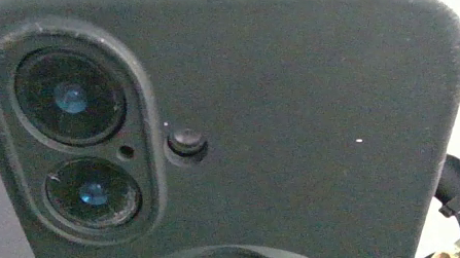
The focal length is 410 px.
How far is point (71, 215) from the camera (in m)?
0.073
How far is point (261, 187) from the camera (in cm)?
7.2
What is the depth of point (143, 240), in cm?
7.6
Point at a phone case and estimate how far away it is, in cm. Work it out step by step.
Pixel: (307, 149)
Endpoints: (2, 177), (438, 177)
Span in the image = 438 - 2 = 436 px
Actual span: about 7.8 cm
Distance from the camera = focal length * actual span / span in the image = 410 * 7.8 / 436 = 7.3 cm
